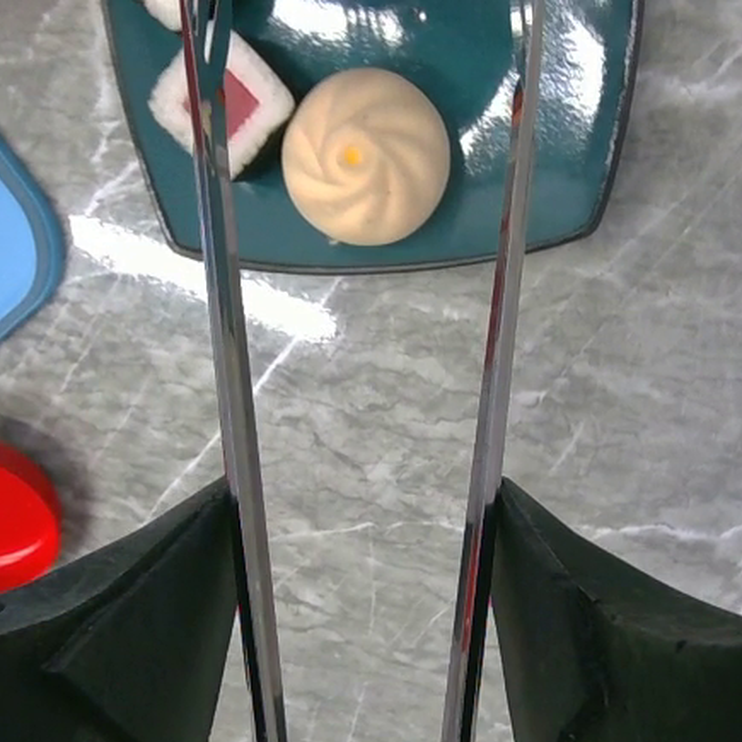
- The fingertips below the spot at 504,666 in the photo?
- no
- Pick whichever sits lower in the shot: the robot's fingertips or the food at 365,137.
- the robot's fingertips
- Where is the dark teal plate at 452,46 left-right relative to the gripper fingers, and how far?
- 0.026 m right
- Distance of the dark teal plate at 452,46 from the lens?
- about 0.227 m
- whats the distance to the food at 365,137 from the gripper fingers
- about 0.126 m
